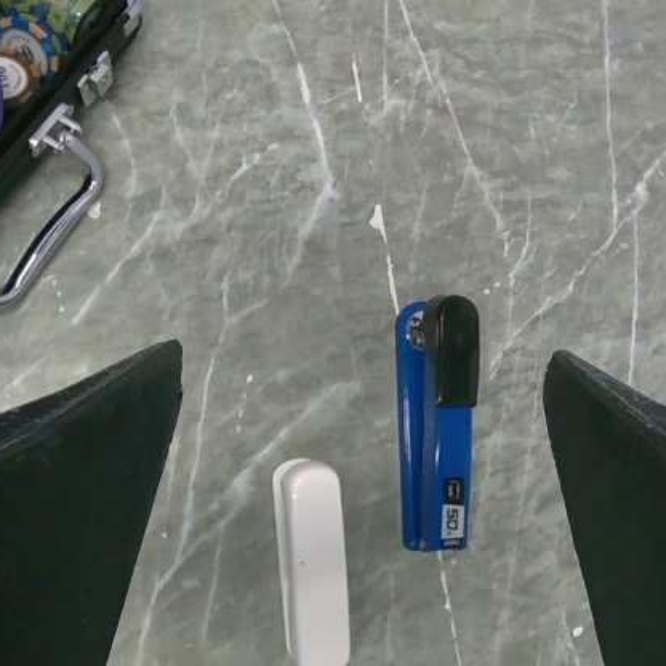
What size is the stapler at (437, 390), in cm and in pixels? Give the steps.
Physical size ≈ 14.2 cm
Edge pixels: (437, 298), (437, 551)
Size in the image = 551 - 298 = 253 px
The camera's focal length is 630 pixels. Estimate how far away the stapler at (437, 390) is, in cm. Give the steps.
Depth = focal length × physical size / size in the image = 630 × 14.2 / 253 = 35.4 cm
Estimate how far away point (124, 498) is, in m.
0.12
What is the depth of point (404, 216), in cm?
43.4
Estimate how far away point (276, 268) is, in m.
0.39
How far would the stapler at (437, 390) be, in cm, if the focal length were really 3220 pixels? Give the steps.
Depth = focal length × physical size / size in the image = 3220 × 14.2 / 253 = 180.7 cm
